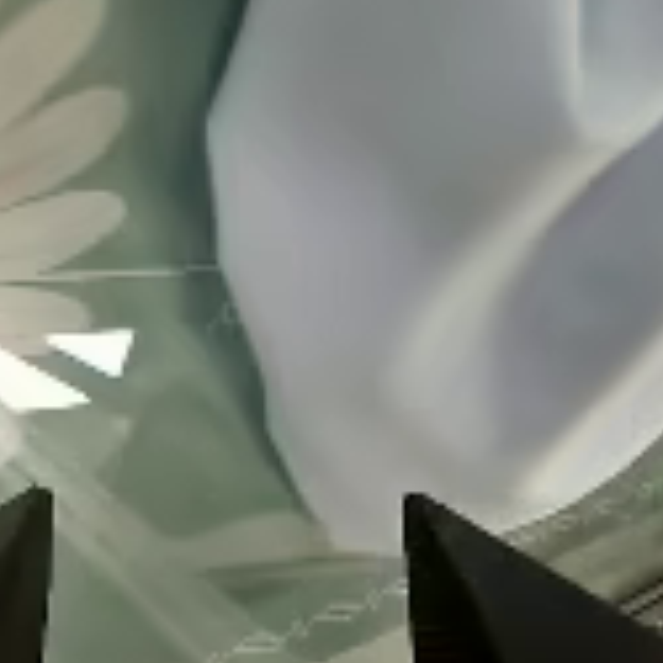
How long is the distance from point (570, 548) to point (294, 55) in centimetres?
30.3

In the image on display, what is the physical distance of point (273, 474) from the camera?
0.30 meters

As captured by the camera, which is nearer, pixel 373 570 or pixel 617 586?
pixel 373 570

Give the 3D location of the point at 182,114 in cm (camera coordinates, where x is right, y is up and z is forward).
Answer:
(-2.6, 3.8, 21.9)

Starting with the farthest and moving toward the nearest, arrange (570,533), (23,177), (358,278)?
(570,533), (358,278), (23,177)

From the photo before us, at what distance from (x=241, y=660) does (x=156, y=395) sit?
0.367 ft

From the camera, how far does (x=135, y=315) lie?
0.771 feet

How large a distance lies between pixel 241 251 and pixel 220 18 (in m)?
0.05

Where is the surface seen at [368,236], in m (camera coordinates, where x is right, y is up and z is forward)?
(0.008, 0.021, 0.276)

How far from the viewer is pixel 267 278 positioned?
258 millimetres

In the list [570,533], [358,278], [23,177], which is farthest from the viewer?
[570,533]

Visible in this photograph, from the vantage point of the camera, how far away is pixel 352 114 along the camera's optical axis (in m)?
0.25

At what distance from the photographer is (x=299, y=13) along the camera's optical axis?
22.9cm

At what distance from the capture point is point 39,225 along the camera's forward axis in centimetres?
20.6

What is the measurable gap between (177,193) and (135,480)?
0.07 meters

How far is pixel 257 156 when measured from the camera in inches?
9.39

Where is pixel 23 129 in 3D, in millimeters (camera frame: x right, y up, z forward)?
(-47, 31, 195)

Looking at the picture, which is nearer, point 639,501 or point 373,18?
point 373,18

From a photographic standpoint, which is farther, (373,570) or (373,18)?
(373,570)

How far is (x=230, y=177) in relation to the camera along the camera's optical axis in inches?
9.29

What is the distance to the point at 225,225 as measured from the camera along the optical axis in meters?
0.24

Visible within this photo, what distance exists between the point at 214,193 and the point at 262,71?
0.078ft

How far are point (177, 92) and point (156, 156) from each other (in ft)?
0.04
